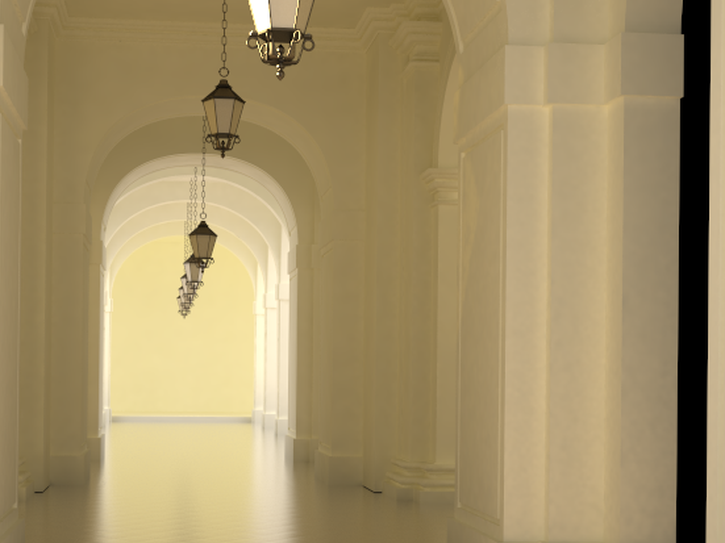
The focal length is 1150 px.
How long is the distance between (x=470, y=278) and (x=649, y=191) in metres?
1.71

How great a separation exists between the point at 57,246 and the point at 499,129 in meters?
9.11

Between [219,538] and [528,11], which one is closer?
[528,11]

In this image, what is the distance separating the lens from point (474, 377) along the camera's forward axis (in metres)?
9.16

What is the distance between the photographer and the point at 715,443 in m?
5.21

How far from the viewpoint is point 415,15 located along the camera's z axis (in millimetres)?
15659

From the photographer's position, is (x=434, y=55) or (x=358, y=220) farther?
(x=358, y=220)

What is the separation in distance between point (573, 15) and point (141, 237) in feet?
98.8

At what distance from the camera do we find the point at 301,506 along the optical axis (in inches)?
543

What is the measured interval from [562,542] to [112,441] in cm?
1955

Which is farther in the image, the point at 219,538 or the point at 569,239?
the point at 219,538

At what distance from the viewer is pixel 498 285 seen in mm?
8606

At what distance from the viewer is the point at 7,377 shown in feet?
27.4

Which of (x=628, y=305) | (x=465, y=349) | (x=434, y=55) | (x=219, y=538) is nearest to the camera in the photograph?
(x=628, y=305)

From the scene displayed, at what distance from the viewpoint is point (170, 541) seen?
10756mm

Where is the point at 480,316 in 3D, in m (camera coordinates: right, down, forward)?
(0.91, 0.35, 9.03)

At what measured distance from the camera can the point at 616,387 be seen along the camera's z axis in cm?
816

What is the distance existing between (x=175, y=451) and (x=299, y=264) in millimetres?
4949

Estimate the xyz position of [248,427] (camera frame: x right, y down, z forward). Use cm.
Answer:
(-337, 462, 3361)

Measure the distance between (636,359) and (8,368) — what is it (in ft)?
14.9

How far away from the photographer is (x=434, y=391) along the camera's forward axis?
14875mm

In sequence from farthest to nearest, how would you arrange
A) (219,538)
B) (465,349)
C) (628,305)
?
(219,538), (465,349), (628,305)

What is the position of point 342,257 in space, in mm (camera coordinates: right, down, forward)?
(-294, -200, 16871)
